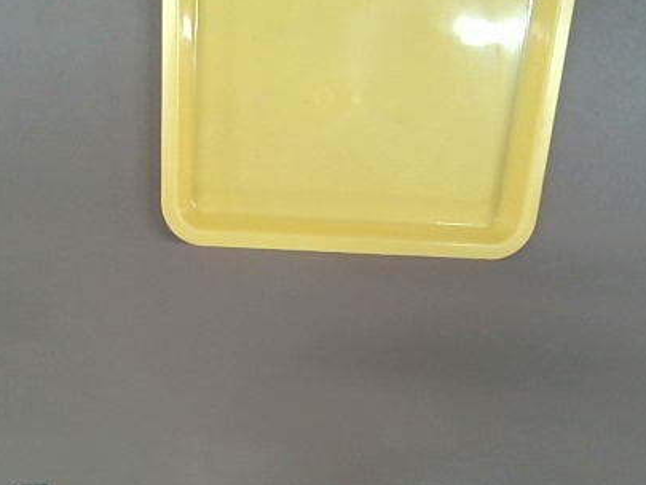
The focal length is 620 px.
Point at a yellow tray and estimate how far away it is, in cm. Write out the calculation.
Pixel: (364, 70)
Edges: (163, 76), (555, 102)
Size in pixels = √((555 - 163)² + (102 - 76)²) = 393 px
Physical size ≈ 33.3 cm
Distance from the camera = focal length · physical size / size in pixels = 620 · 33.3 / 393 = 52.5 cm
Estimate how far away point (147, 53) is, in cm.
52.4
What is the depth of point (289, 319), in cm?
59.8
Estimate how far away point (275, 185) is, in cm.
56.2
